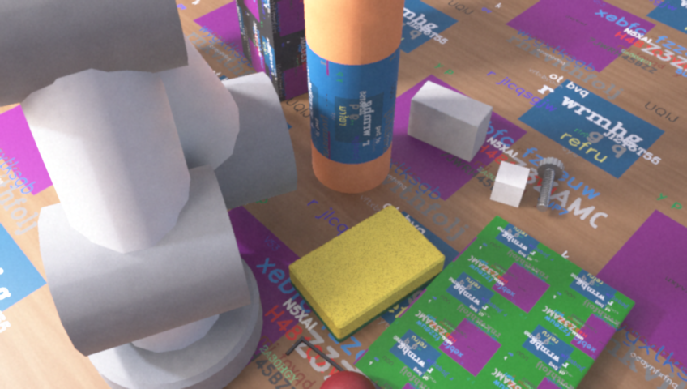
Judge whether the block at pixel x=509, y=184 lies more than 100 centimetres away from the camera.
No.
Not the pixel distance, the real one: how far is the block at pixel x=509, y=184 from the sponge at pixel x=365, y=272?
16.2 centimetres.
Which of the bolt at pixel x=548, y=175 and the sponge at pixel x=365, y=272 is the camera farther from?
The bolt.
